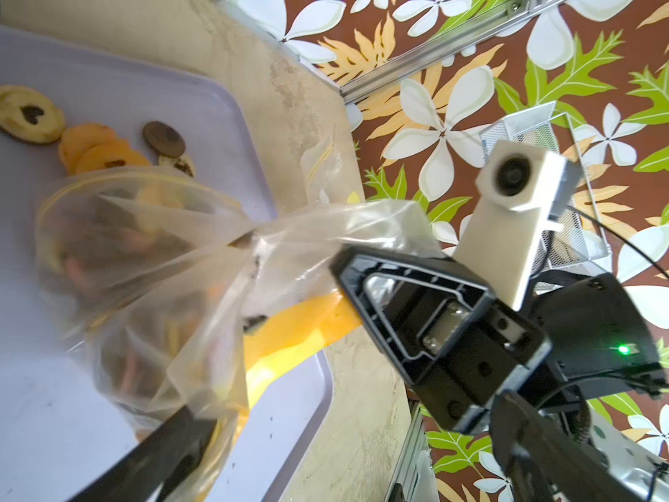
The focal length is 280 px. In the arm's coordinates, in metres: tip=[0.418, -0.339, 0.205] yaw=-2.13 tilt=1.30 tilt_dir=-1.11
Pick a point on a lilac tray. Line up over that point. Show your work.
Lilac tray: pixel (42, 434)
Spot straight below the gripper: (92, 408)
Gap right in the picture: about -0.017 m
Gap up in the picture: about -0.012 m
Picture right, in the arm's axes = (cos(yaw), sin(yaw)) = (cos(-2.13), sin(-2.13)) = (-0.531, -0.848)
Picture up, in the arm's axes = (-sin(yaw), cos(yaw)) = (0.848, -0.531)
Move = gap right * picture right + gap up * picture up = -0.017 * (-0.531, -0.848) + (-0.012) * (0.848, -0.531) = (-0.001, 0.021) m
New position = tip + move = (0.418, -0.339) + (-0.001, 0.021) = (0.417, -0.318) m
Distance to move = sqrt((-0.001)^2 + 0.021^2) = 0.021 m
Lined up before moving (within 0.02 m)? 0.021 >= 0.02, so no
